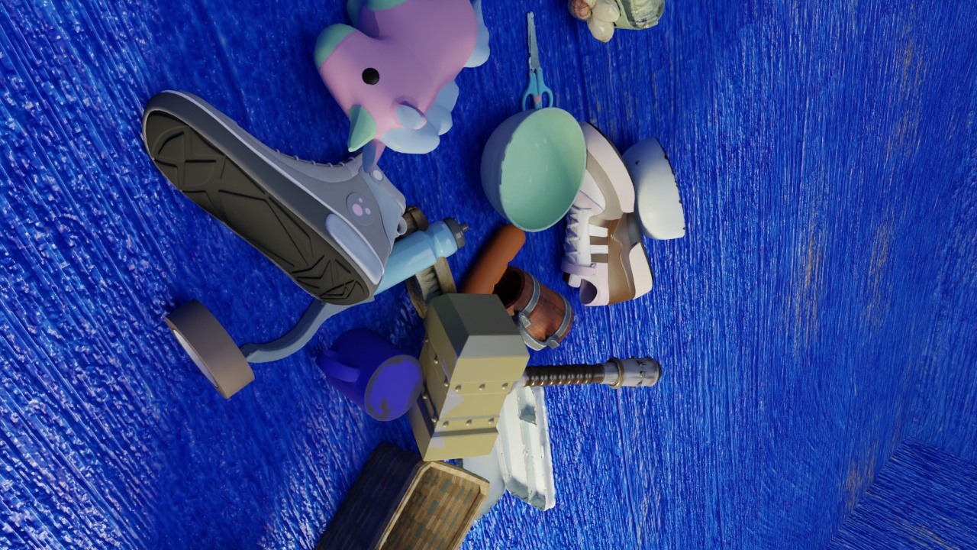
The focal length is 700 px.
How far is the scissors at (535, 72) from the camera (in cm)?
87.0
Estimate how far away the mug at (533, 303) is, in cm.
93.8
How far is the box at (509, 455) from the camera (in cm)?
96.6
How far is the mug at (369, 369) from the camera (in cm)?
78.4
